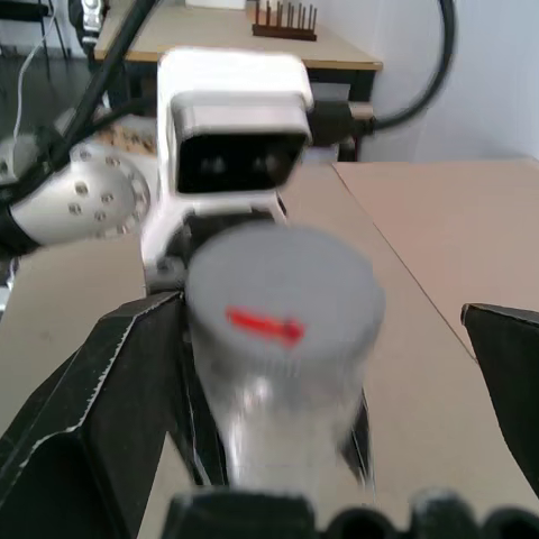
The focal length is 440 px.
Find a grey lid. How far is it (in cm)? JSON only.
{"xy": [276, 272], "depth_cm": 10.2}
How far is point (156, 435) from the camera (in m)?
0.08
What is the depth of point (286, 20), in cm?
134.7
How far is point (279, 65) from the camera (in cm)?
13.4
